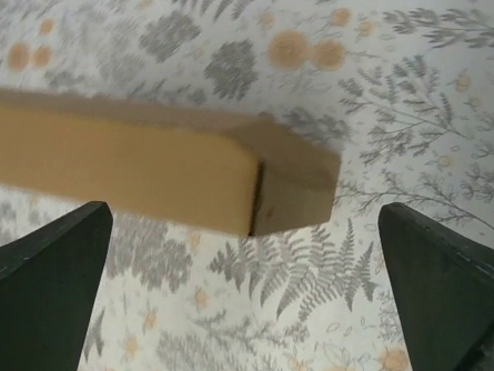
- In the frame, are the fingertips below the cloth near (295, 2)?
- Yep.
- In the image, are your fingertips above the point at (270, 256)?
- Yep.
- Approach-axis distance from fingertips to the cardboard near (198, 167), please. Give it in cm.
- Still 8.9cm.
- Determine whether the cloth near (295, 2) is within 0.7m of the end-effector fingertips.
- yep
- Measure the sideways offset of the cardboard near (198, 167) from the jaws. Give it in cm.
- For the cardboard near (198, 167): 2.7cm left.
